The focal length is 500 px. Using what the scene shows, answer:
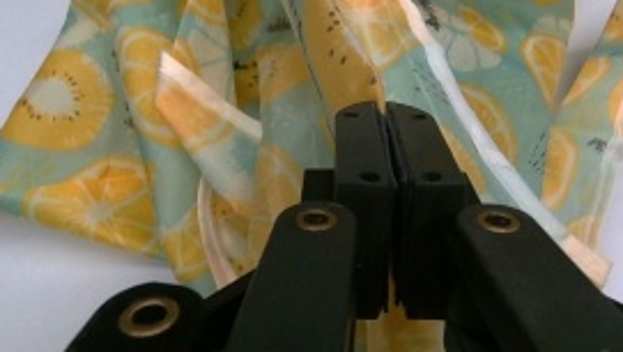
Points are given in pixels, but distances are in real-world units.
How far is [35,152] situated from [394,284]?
0.154 meters

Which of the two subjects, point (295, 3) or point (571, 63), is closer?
point (295, 3)

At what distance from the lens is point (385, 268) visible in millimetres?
85

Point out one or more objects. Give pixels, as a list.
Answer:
- fruit-print bag [366, 42]

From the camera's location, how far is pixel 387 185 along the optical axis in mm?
82

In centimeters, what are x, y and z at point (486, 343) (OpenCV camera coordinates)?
(2.5, 2.4, 7.1)

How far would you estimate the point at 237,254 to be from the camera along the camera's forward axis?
160 mm

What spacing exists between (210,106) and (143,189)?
48mm

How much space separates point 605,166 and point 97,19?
209 millimetres

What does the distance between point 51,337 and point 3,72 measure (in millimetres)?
129

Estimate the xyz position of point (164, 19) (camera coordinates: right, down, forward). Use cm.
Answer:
(-5.4, -5.8, 18.6)

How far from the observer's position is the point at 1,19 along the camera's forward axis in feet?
0.835

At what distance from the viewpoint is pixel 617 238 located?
198mm

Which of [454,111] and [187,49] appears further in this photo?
[187,49]

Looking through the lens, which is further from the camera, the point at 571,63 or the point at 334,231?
the point at 571,63

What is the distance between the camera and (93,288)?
0.619 feet

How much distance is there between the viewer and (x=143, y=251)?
0.614 ft

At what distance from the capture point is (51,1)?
0.856 ft
